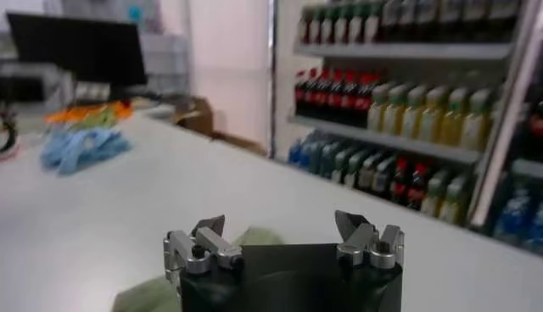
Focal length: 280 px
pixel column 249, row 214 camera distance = 45 cm.
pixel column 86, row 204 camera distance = 47 cm.
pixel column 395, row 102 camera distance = 91 cm.
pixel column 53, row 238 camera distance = 39 cm.
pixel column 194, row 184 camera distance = 53 cm.
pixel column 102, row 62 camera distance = 142 cm.
